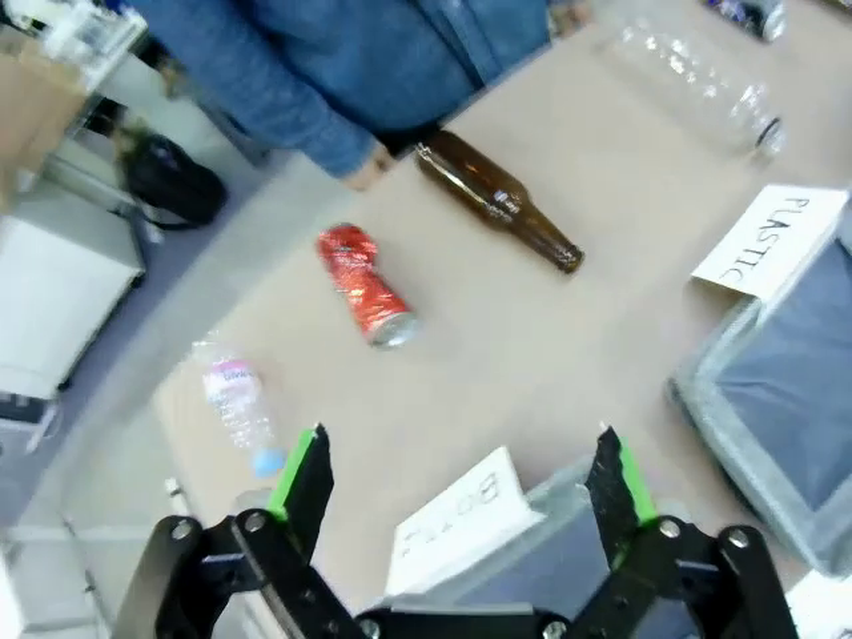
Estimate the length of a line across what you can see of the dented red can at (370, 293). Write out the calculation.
True size ≈ 13.7 cm
Endpoints: (334, 226), (398, 345)
Size in the image = sqrt((398 - 334)^2 + (345 - 226)^2) = 135 px
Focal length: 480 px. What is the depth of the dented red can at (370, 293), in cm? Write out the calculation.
Depth = focal length * true size / size in the image = 480 * 13.7 / 135 = 48.7 cm
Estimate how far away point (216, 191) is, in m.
1.88
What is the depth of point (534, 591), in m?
0.38
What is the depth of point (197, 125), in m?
2.12
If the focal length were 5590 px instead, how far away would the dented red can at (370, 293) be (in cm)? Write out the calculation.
Depth = focal length * true size / size in the image = 5590 * 13.7 / 135 = 567.3 cm
